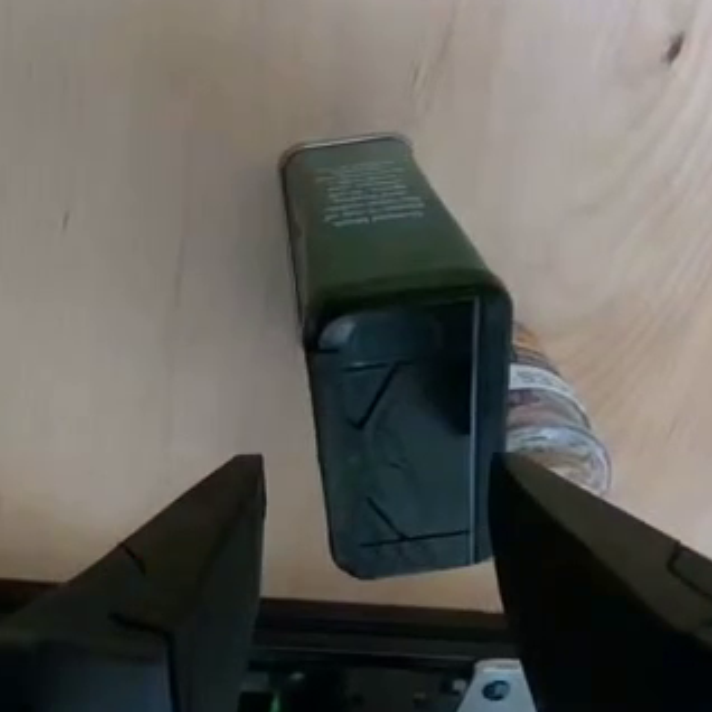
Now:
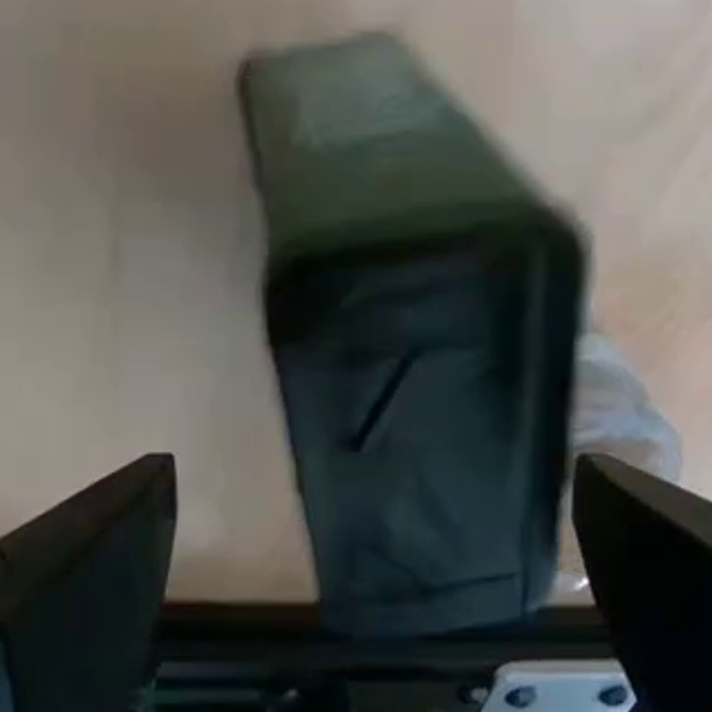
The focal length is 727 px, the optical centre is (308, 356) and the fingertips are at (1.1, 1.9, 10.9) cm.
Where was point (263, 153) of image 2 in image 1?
[297, 225]
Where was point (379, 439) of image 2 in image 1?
[376, 423]
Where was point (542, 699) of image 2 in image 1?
[514, 693]
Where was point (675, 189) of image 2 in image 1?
[617, 261]
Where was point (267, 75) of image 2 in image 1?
[303, 167]
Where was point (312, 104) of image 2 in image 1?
[337, 191]
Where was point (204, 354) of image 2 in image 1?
[240, 373]
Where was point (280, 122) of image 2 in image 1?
[312, 203]
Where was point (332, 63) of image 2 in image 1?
[353, 160]
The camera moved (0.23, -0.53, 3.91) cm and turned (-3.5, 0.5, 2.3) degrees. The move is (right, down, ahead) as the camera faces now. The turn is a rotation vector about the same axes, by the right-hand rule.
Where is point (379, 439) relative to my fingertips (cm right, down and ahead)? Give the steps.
In image 1: (376, 423)
Lens distortion: small
Corrected for the turn = (376, 423) rotated by (3.5, -0.5, -2.3) degrees = (371, 376)
Parallax in y = 376 - 439 = -63 px
Pixels from centre = 376 - 356 = 20 px
Depth = (focal length * move down - pixels from centre * move ahead) / parallax = (727 * (-0.53) - 20 * 3.91) / (-63) = (-385.31 - 78.2) / (-63) = -463.51 / (-63) = 7.4 cm
Right of the camera = (x - centre x) * depth / focal length = (379 - 308) * 7.4 / 727 = 0.7 cm
Down from the camera = (y - centre y) * depth / focal length = (439 - 356) * 7.4 / 727 = 0.8 cm
Offset = (right, down, depth) - fingertips = (0.7, 0.8, 7.4) - (1.1, 1.9, 10.9) = (-0.4, -1.1, -3.5) cm
Between the fingers? no
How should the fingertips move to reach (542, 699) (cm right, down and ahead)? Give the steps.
In image 1: (514, 693)
Lens distortion: small
Corrected for the turn = (514, 693) rotated by (3.5, -0.5, -2.3) degrees = (514, 632)
Parallax in y = 632 - 699 = -67 px
Pixels from centre = 632 - 356 = 276 px
Depth = (focal length * move down - pixels from centre * move ahead) / parallax = (727 * (-0.53) - 276 * 3.91) / (-67) = (-385.31 - 1079.16) / (-67) = -1464.47 / (-67) = 21.9 cm
Right of the camera = (x - centre x) * depth / focal length = (542 - 308) * 21.9 / 727 = 7.0 cm
Down from the camera = (y - centre y) * depth / focal length = (699 - 356) * 21.9 / 727 = 10.3 cm
Offset = (right, down, depth) - fingertips = (7.0, 10.3, 21.9) - (1.1, 1.9, 10.9) = (5.9, 8.4, 11.0) cm
Between the fingers? no
